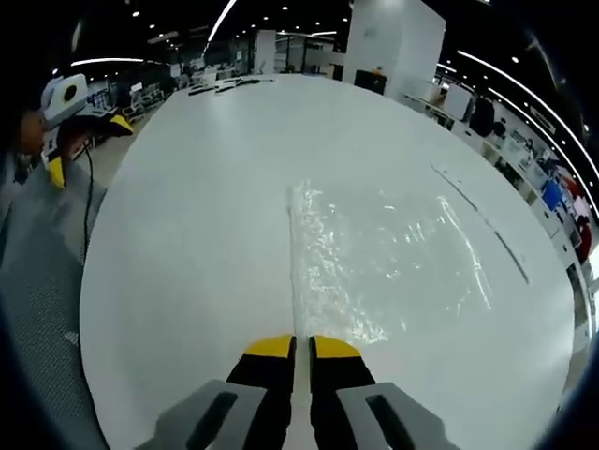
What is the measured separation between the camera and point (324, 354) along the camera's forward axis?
0.084 m

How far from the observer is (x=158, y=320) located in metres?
0.116

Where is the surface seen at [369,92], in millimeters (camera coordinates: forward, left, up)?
(854, -395, 858)

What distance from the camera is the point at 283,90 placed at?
1.997ft

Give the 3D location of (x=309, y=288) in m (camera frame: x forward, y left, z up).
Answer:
(0.146, -0.006, -0.036)

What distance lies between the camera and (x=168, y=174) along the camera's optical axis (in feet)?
0.742

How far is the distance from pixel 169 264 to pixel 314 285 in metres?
0.126

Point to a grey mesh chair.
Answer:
(37, 272)

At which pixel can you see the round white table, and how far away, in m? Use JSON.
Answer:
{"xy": [206, 187], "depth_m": 0.209}

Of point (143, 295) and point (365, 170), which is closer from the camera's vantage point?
point (143, 295)

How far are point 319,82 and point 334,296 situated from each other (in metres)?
1.233

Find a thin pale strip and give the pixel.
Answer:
[487,221]

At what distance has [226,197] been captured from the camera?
0.201 m

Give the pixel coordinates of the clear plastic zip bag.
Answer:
[384,263]

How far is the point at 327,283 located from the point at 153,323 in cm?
14.5

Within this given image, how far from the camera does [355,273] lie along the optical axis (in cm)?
15.6

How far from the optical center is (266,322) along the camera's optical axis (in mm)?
128

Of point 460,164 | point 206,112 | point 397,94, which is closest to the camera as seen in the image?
point 460,164

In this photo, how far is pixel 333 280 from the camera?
0.151m

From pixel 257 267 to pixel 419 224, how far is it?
0.182m

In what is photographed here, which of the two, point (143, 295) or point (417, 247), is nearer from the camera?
point (143, 295)
